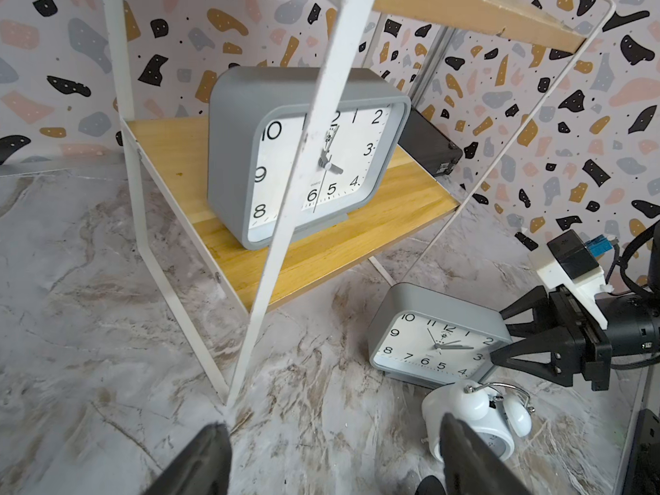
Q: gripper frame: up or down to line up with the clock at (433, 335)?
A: In the gripper frame, the vertical direction toward the clock at (433, 335) is down.
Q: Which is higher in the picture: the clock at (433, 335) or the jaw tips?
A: The clock at (433, 335) is higher in the picture.
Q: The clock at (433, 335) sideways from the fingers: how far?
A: Roughly 0.106 m to the right for the clock at (433, 335).
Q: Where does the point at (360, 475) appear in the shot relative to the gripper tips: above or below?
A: In the shot, the point at (360, 475) is below the gripper tips.
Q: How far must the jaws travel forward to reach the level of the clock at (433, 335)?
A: Something like 0.216 m.
